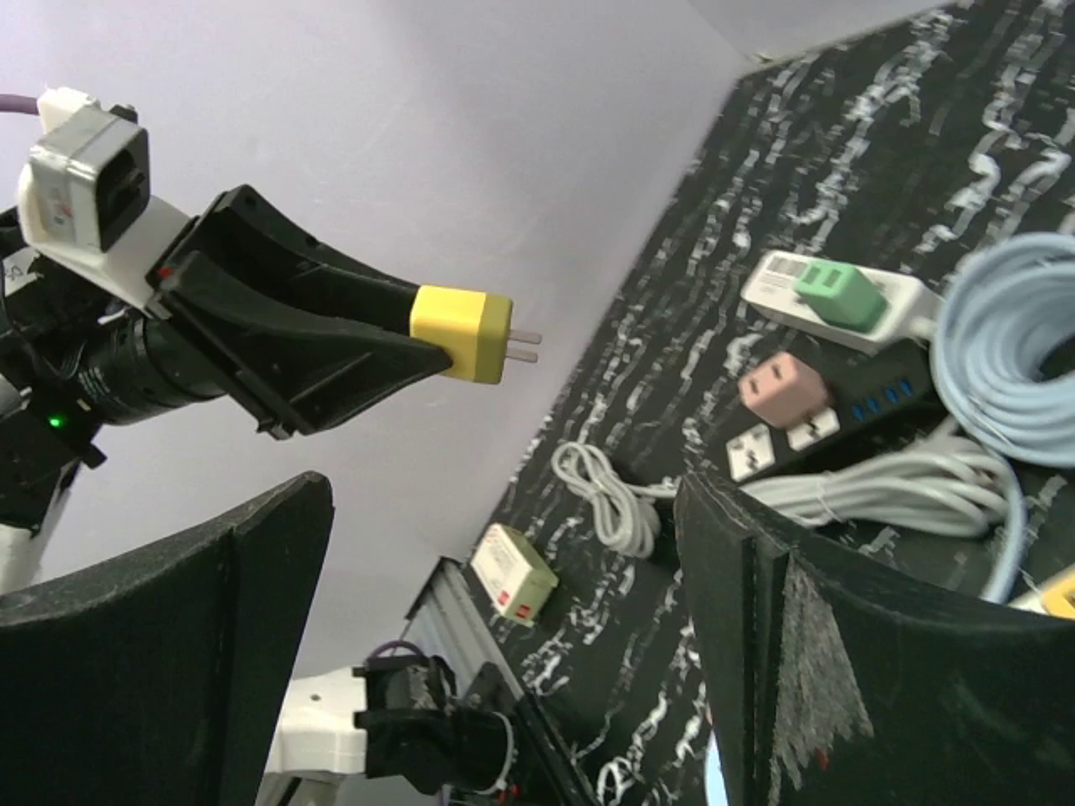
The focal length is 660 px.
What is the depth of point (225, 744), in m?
0.096
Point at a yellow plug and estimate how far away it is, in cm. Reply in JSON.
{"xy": [467, 323], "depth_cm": 29.6}
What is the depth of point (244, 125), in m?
0.644
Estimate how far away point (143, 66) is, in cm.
60.4
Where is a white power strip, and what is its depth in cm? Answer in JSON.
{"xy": [909, 318], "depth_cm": 41.9}
